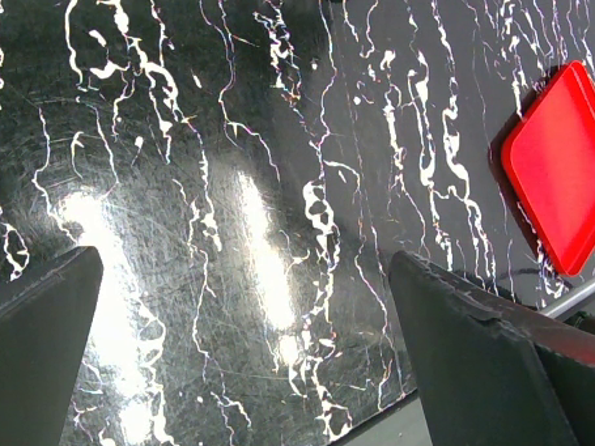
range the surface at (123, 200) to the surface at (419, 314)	22.9 cm
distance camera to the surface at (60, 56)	28.5 cm
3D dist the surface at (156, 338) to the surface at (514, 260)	38.8 cm
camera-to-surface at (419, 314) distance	13.1 cm
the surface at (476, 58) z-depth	51.0 cm
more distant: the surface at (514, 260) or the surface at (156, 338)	the surface at (514, 260)
